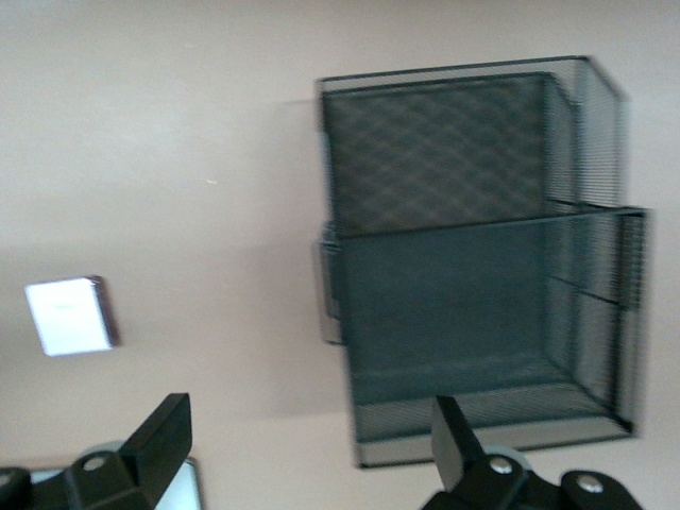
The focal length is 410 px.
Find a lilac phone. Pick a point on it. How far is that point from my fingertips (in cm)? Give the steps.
Where the fingertips would meet: at (315, 406), depth ~ 16.4 cm
Lilac phone: at (70, 316), depth ~ 46.0 cm
Ahead = object depth - fingertip depth = 46.0 - 16.4 = 29.6 cm
Right of the fingertips ~ -29.7 cm
Down from the fingertips ~ 0.7 cm
Total distance = sqrt(ahead**2 + right**2 + down**2) = sqrt(29.6**2 + (-29.7)**2 + 0.7**2) = 41.9 cm
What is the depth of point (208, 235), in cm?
45.6
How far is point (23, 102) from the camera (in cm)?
42.4
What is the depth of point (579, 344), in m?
0.422
